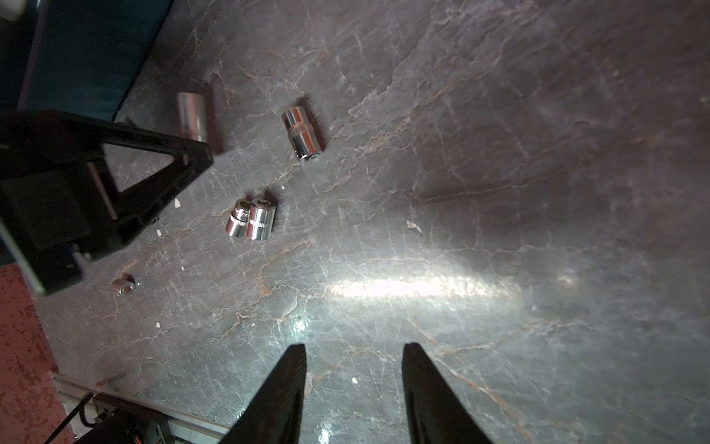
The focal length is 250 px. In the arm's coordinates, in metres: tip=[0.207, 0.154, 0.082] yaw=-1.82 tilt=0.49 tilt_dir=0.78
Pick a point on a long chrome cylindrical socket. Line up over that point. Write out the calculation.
Long chrome cylindrical socket: pixel (304, 142)
Going straight down, the gripper lands at: (400, 276)
Offset right in the image ~ -0.064 m
Offset up in the image ~ 0.080 m
Image right, in the arm's axes = (cos(yaw), sin(yaw)) = (cos(-1.82), sin(-1.82)) = (-0.247, -0.969)
Image up, in the arm's axes = (-sin(yaw), cos(yaw)) = (0.969, -0.247)
Move = offset right * image right + offset up * image up = -0.064 * (-0.247, -0.969) + 0.080 * (0.969, -0.247) = (0.093, 0.042) m
Target = tip + move = (0.207, 0.154) + (0.093, 0.042) = (0.300, 0.196) m
Distance to move = sqrt(0.093**2 + 0.042**2) = 0.102 m
Lined up to begin with (within 0.02 m)? 0.102 >= 0.02, so no
